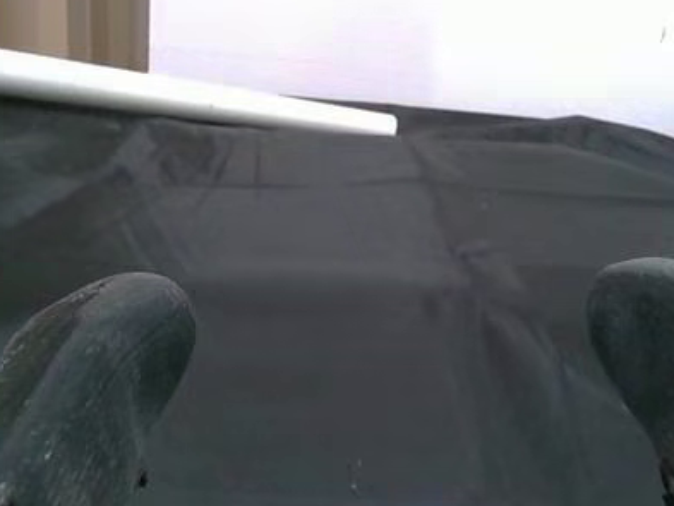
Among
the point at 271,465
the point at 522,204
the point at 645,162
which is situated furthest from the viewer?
the point at 645,162

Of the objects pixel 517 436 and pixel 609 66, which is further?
pixel 609 66

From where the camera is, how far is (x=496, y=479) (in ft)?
0.704

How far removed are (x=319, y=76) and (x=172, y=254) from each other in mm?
435

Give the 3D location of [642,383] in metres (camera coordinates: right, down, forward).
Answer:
(0.039, 0.017, 0.090)

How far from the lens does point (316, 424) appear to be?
0.228 meters

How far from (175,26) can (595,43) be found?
1.412 ft

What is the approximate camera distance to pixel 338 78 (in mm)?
714

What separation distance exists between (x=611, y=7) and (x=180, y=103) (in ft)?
1.457

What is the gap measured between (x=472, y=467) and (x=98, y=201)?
25.5 cm

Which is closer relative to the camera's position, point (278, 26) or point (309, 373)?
point (309, 373)

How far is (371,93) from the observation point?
0.719 metres

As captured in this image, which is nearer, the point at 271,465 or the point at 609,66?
the point at 271,465

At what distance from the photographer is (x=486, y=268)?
34.1 cm

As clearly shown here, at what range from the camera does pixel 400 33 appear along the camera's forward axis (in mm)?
702

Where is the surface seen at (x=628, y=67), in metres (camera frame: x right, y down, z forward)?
(0.301, -0.192, 0.712)

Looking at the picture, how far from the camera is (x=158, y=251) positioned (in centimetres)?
32.4

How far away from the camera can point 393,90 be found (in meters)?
0.718

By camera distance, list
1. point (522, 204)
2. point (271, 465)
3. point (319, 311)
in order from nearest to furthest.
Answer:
1. point (271, 465)
2. point (319, 311)
3. point (522, 204)

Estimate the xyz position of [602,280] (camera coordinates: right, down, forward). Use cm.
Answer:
(3.9, 0.4, 10.2)

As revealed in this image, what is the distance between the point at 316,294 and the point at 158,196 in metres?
0.138

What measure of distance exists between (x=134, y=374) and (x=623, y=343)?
0.209 feet

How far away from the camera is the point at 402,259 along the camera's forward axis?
34.3 centimetres
